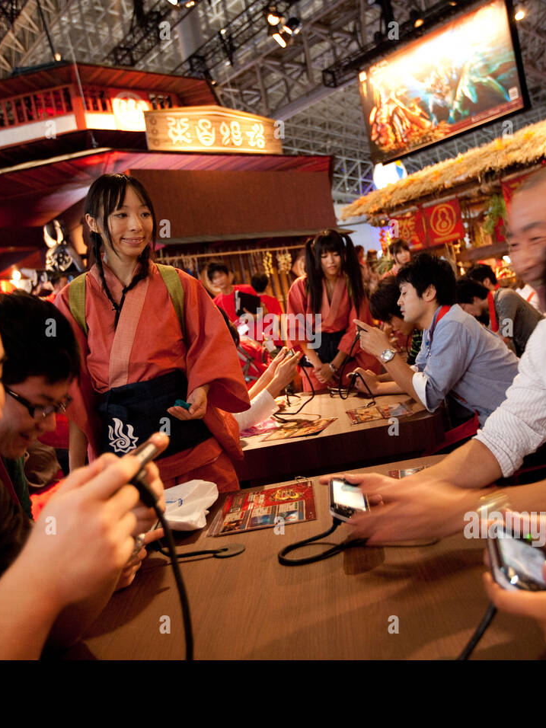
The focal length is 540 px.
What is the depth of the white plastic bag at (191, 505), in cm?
152.9
